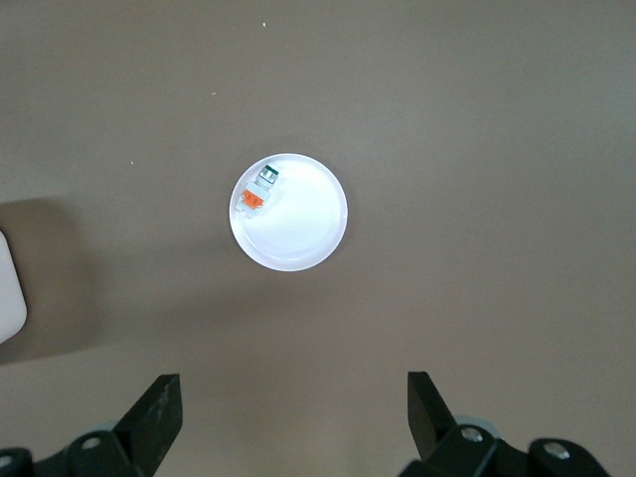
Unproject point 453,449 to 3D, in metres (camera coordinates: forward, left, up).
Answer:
(0.098, -0.034, -0.054)

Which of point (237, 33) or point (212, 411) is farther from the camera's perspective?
point (212, 411)

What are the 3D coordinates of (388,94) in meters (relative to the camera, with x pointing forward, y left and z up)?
(0.600, -0.106, 0.227)

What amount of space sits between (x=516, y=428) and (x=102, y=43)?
0.940 metres

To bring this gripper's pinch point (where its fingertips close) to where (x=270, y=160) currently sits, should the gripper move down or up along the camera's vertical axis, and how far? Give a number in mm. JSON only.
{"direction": "up", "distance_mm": 183}

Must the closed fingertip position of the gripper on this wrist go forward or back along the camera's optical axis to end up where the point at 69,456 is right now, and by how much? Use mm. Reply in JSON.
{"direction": "back", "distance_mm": 65}

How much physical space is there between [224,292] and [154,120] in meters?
0.291

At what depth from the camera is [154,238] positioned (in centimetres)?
61.7

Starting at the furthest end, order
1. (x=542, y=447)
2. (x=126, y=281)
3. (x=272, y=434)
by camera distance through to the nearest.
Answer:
1. (x=272, y=434)
2. (x=126, y=281)
3. (x=542, y=447)

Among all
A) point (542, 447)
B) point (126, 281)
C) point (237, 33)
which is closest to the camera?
point (542, 447)

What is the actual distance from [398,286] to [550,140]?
0.341m

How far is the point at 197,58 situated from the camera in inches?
22.90

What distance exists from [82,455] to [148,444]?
0.081 ft

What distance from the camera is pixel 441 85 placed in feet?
1.973

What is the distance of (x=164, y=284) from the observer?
627 mm

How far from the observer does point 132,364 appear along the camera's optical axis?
0.644 meters

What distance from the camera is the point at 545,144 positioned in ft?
2.033

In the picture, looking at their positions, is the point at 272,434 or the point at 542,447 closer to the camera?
the point at 542,447

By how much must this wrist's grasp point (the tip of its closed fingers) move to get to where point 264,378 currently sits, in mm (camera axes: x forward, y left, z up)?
(492, 84, -176)

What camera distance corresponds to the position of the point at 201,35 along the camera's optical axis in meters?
0.578

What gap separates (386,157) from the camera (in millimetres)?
613

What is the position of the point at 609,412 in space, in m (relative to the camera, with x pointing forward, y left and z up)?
(0.691, -0.525, -0.314)

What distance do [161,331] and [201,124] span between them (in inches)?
13.53

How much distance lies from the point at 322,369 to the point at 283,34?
1.782 ft

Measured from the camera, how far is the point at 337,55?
589 mm

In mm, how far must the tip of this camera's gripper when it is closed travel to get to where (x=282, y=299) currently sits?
479

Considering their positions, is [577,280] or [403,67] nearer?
[403,67]
